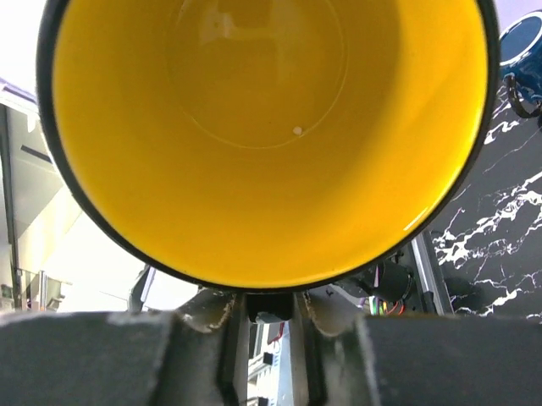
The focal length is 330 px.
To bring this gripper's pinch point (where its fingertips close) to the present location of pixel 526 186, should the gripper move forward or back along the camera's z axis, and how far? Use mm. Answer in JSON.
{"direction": "forward", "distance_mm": 268}

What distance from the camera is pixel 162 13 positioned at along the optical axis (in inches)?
3.72

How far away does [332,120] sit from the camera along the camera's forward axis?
0.392 ft

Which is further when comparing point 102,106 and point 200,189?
point 200,189

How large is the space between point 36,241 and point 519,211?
4.232 meters

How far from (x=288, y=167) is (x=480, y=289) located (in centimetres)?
41.3

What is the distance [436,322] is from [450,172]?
0.055 metres

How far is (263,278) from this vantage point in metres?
0.087

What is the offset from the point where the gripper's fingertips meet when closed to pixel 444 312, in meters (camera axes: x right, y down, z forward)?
(0.236, 0.127, 0.304)

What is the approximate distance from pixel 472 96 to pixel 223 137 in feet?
0.263

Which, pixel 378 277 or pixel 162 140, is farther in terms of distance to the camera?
pixel 378 277

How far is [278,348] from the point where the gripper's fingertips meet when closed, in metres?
0.725

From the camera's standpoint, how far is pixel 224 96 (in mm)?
119

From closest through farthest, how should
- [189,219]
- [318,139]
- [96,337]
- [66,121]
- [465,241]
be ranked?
[96,337] → [66,121] → [189,219] → [318,139] → [465,241]

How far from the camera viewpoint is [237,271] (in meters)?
0.087

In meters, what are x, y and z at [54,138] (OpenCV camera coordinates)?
(-0.045, -0.014, 0.068)

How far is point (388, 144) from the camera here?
96mm

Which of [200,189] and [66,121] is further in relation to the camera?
[200,189]

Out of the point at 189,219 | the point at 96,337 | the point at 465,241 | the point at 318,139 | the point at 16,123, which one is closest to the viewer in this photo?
the point at 96,337

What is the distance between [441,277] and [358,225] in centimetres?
45.6

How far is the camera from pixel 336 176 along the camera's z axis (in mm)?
105

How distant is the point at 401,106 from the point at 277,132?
47 millimetres

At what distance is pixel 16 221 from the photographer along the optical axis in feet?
11.013

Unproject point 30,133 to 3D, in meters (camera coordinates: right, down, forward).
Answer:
(-2.060, -0.622, 2.773)

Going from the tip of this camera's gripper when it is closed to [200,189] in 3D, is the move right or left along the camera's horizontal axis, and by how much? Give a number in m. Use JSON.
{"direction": "left", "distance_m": 0.021}

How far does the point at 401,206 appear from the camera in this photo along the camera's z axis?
0.283 ft

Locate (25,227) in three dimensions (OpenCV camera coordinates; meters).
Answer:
(-2.573, 0.212, 3.393)
